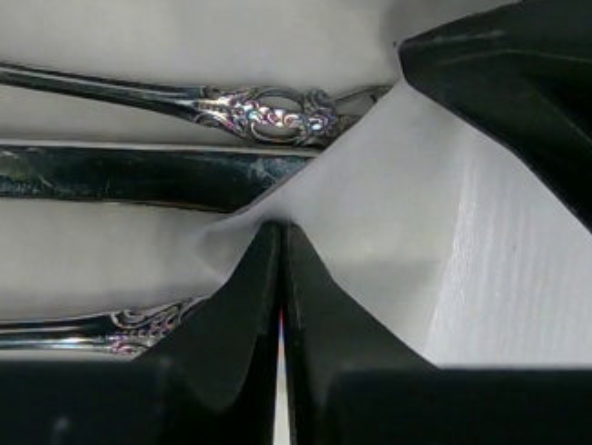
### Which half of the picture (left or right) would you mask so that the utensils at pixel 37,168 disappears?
left

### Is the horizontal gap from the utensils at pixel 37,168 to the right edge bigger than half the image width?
yes

